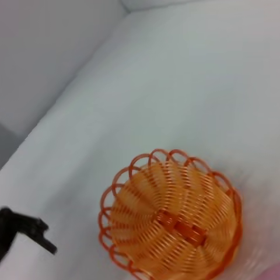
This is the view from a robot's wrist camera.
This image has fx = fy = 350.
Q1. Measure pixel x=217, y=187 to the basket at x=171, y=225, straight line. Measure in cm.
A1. 7.3 centimetres

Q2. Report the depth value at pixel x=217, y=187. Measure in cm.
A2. 31.1 centimetres

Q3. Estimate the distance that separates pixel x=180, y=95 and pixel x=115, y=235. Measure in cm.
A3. 22.4 centimetres

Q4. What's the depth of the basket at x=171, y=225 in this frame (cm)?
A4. 35.6 centimetres

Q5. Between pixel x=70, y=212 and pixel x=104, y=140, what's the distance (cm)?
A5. 12.6 centimetres

